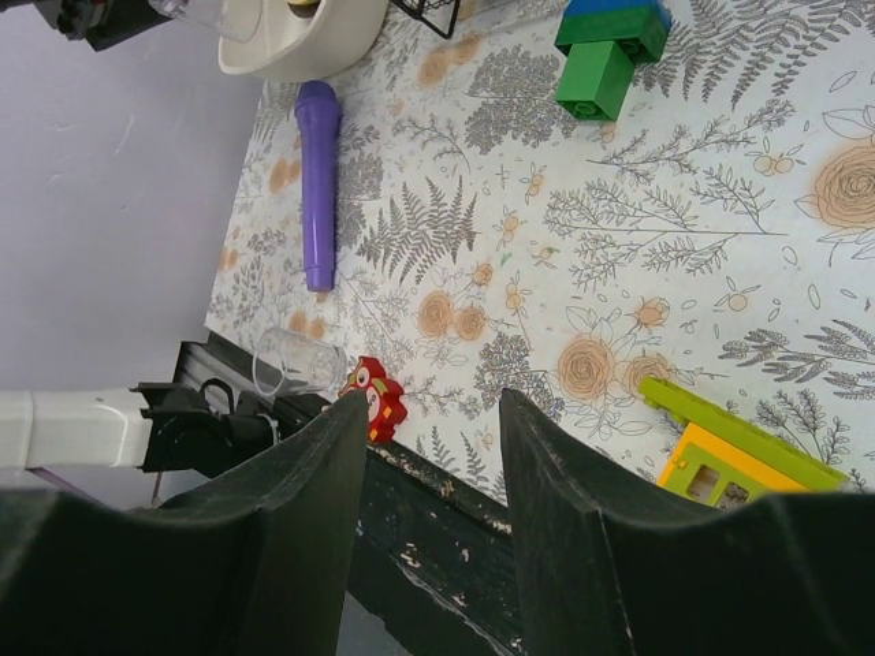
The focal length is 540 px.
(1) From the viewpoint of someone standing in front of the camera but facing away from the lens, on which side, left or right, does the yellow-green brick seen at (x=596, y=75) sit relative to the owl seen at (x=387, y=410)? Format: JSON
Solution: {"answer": "right"}
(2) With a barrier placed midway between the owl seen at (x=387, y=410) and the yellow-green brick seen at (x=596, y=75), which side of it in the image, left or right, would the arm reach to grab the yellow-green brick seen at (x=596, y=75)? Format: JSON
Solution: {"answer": "right"}
